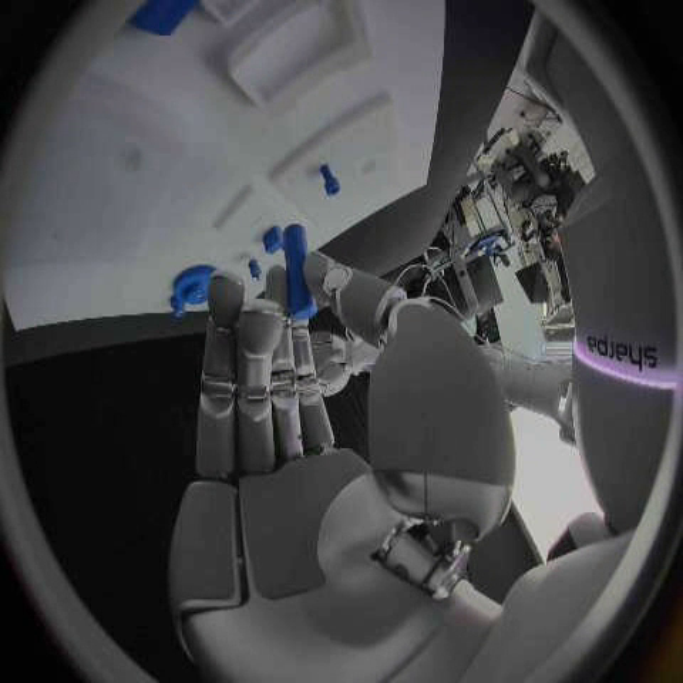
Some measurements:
- the depth at the spot at (355, 188)?
1: 0.192 meters
2: 0.422 meters
- 1
- Compute the depth of the spot at (426, 224) in camera coordinates.
1: 0.376 meters
2: 0.214 meters
- 1
- Depth reading at the spot at (367, 162)?
1: 0.411 meters
2: 0.160 meters
3: 0.256 meters
- 2
- Which is farther from the spot the photo was taken from, the spot at (322, 138) or the spot at (470, 216)?
1: the spot at (322, 138)
2: the spot at (470, 216)
- 2
